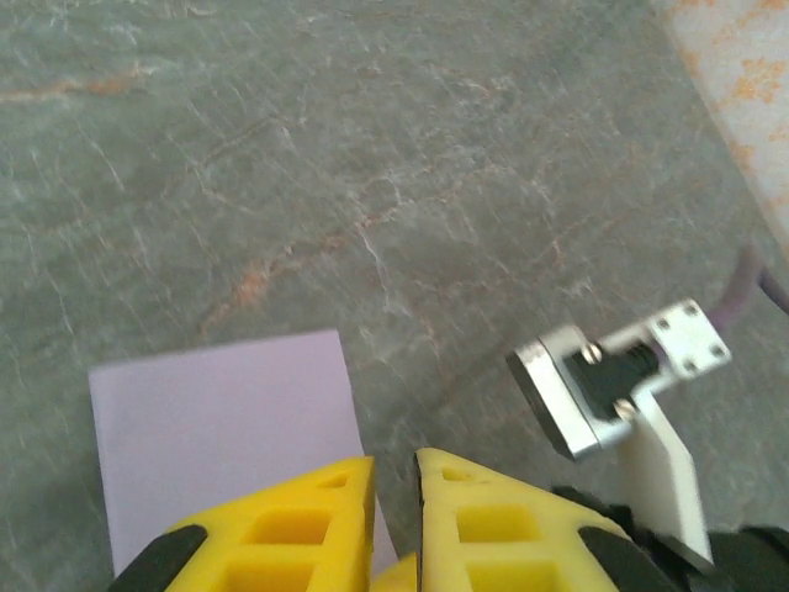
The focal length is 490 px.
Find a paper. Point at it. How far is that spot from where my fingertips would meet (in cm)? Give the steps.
Where the fingertips would meet: at (394, 476), depth ≈ 9.4 cm
Paper: at (201, 428), depth ≈ 16.5 cm
Ahead = object depth - fingertip depth = 16.5 - 9.4 = 7.1 cm
Right of the fingertips ≈ -6.5 cm
Down from the fingertips ≈ 1.0 cm
Distance = sqrt(ahead^2 + right^2 + down^2) = sqrt(7.1^2 + (-6.5)^2 + 1.0^2) = 9.7 cm
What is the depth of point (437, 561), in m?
0.06
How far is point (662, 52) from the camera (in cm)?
53.6
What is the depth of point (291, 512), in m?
0.07
